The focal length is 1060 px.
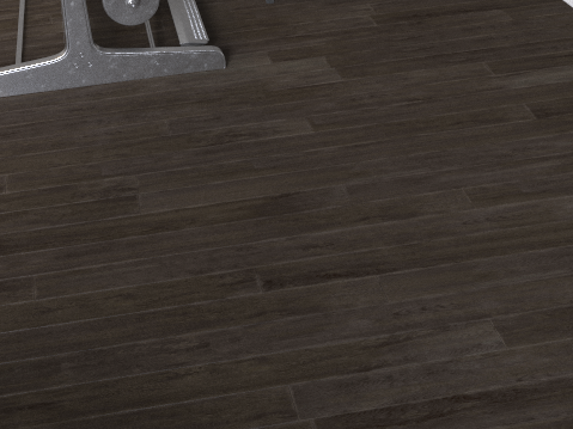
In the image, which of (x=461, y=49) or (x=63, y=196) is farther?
(x=461, y=49)

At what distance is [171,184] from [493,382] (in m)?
1.15

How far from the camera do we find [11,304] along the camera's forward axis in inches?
101

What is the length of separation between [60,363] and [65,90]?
4.80 ft

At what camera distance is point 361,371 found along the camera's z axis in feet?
7.58

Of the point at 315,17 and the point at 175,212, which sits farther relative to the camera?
the point at 315,17

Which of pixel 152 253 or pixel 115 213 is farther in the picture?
pixel 115 213

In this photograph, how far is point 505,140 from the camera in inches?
124

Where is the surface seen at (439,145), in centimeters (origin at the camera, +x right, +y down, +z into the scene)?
(45, -21, 313)

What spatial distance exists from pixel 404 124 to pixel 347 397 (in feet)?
4.02

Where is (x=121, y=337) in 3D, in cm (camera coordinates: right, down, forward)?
(-38, 28, 244)

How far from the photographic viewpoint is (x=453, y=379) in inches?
89.7

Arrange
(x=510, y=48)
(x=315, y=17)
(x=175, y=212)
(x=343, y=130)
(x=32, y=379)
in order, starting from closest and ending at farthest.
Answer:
(x=32, y=379)
(x=175, y=212)
(x=343, y=130)
(x=510, y=48)
(x=315, y=17)

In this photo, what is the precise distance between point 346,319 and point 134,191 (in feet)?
2.73

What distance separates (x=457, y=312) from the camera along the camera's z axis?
8.09 feet

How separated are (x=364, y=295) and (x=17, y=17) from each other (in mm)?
2324

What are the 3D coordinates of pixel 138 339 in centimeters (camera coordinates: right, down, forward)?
(-34, 28, 243)

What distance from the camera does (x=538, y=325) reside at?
2.41 meters

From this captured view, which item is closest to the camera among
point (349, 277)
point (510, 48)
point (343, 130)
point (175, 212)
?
point (349, 277)

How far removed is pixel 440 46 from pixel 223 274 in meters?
1.52

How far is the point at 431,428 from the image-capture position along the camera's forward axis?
2.16 metres

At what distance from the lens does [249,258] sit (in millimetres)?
2682

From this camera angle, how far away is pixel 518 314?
2449mm
